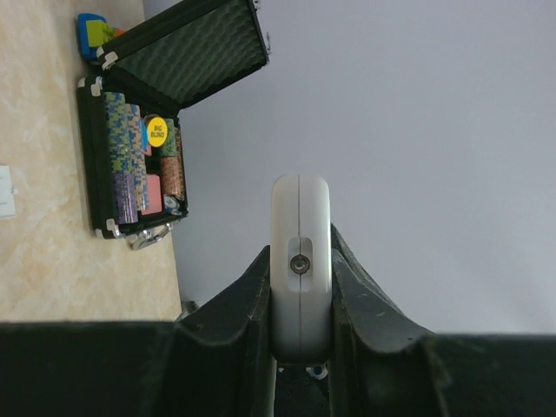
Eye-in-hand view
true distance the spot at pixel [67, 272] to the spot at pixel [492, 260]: 80.3 cm
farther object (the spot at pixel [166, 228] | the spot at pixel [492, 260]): the spot at pixel [492, 260]
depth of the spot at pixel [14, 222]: 37.2 cm
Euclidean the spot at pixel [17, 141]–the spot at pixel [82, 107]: 12.0 cm
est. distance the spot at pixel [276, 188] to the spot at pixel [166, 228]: 61.6 cm
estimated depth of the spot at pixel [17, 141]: 38.5 cm
